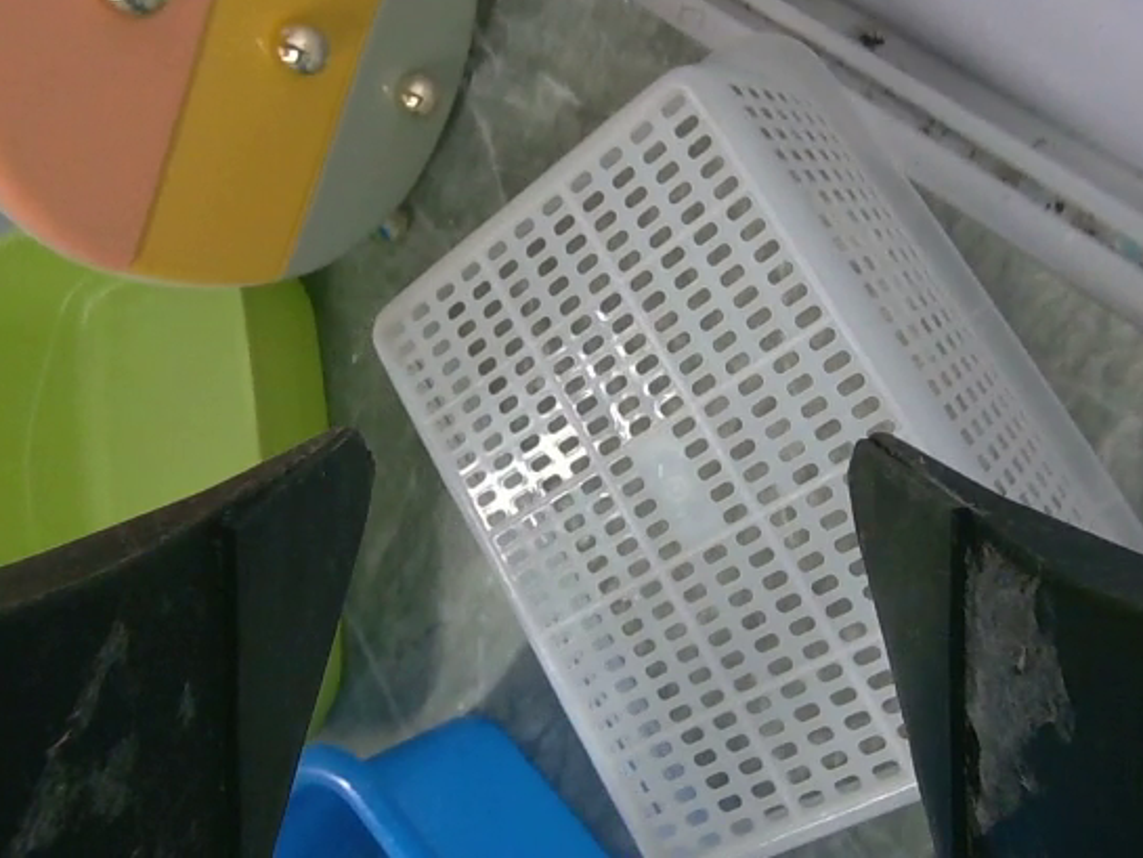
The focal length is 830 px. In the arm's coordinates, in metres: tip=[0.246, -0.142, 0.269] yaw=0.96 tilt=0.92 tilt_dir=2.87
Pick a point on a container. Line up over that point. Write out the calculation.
Container: pixel (640, 374)
Spot straight below the gripper: (813, 380)
Offset right in the picture ~ -0.067 m
Offset up in the picture ~ 0.000 m
Picture right, in the arm's axes = (cos(yaw), sin(yaw)) = (cos(0.96), sin(0.96)) = (0.574, 0.819)
Picture up, in the arm's axes = (-sin(yaw), cos(yaw)) = (-0.819, 0.574)
Move = offset right * picture right + offset up * picture up = -0.067 * (0.574, 0.819) + 0.000 * (-0.819, 0.574) = (-0.038, -0.055) m
Target = tip + move = (0.246, -0.142) + (-0.038, -0.055) = (0.208, -0.197) m
Distance to move = sqrt((-0.038)**2 + (-0.055)**2) = 0.067 m
Lined up already (within 0.02 m)? 0.067 >= 0.02, so no
